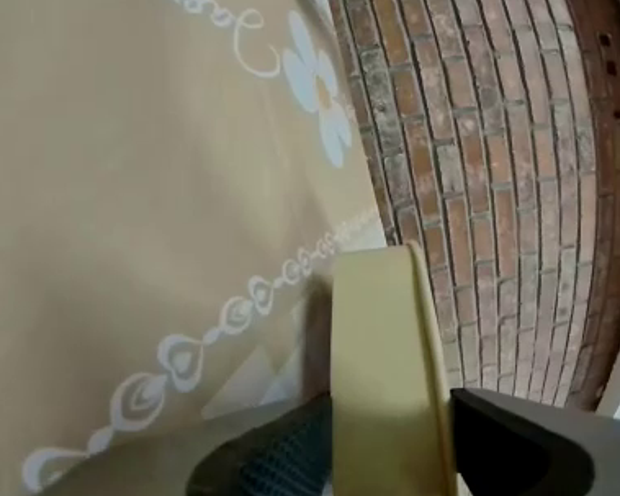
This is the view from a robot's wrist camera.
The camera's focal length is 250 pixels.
> the point at column 419, row 375 vs the point at column 501, row 207, which is further away
the point at column 501, row 207
> Which is closer to the camera if you compare the point at column 543, row 135 and the point at column 251, row 336?
the point at column 251, row 336
> Is the point at column 365, row 387 farther from the camera than the point at column 566, row 131? (Y/N)
N
> Estimate the distance that separates the point at column 501, row 207 and the point at column 543, row 135.
0.206 m
